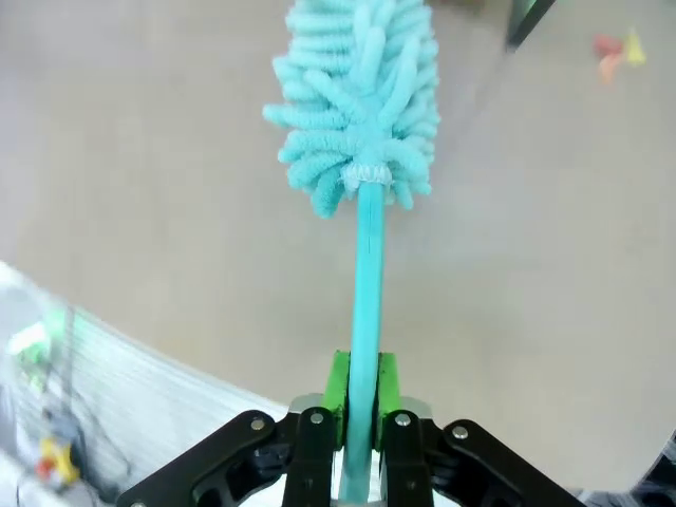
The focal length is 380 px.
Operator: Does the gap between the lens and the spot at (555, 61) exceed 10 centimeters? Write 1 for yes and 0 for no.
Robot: 1
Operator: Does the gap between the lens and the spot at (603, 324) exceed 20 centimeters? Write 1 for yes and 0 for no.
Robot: 1
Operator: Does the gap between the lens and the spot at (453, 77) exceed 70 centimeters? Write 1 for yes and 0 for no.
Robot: 0
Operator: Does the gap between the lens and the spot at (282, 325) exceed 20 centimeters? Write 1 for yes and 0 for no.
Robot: 1
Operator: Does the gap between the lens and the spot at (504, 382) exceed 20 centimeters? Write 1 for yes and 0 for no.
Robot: 1
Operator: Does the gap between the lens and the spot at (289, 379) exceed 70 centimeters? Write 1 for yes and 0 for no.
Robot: 0
